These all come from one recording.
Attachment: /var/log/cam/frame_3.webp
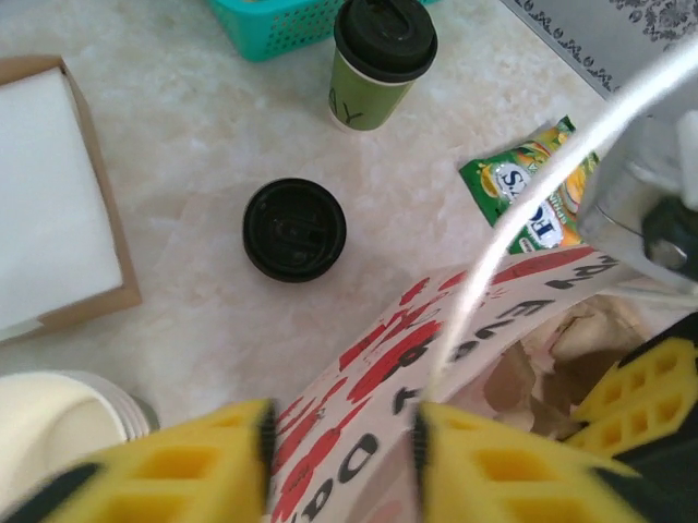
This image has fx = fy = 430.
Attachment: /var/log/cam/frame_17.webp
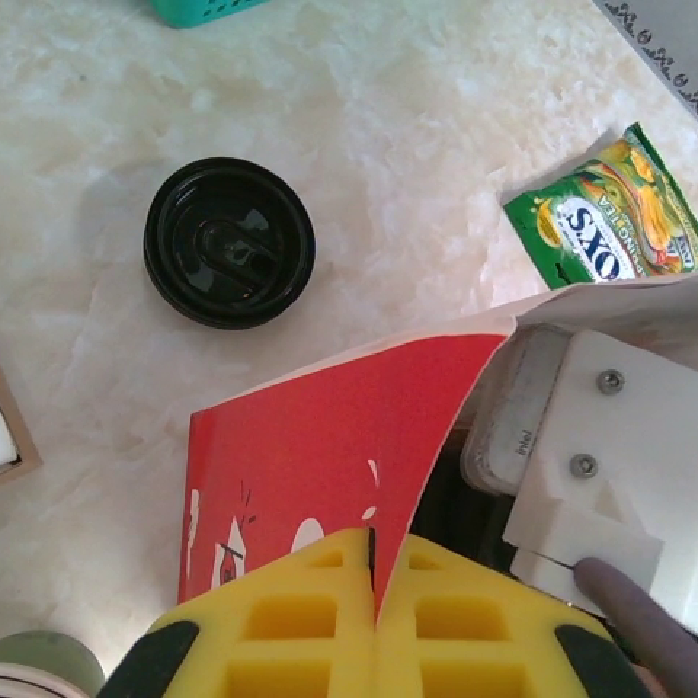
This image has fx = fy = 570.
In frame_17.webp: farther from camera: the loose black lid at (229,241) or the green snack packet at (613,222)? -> green snack packet
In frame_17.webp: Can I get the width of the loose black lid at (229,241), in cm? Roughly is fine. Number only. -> 9
